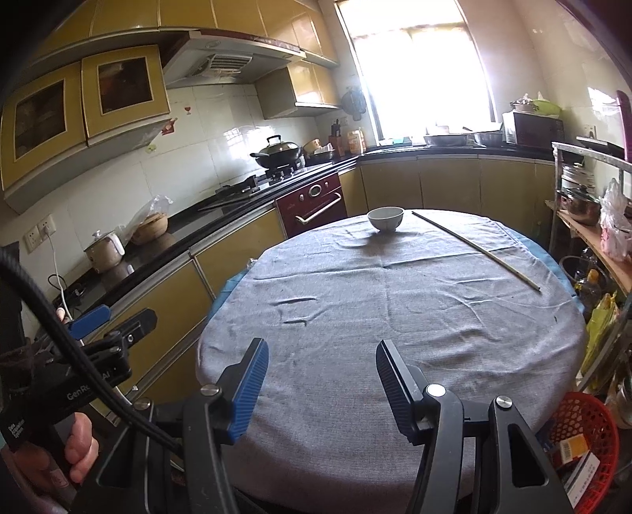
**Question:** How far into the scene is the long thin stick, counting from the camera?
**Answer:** 41.3 centimeters

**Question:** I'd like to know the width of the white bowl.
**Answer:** 10.1 centimeters

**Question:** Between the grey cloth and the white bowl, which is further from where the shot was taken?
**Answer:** The white bowl

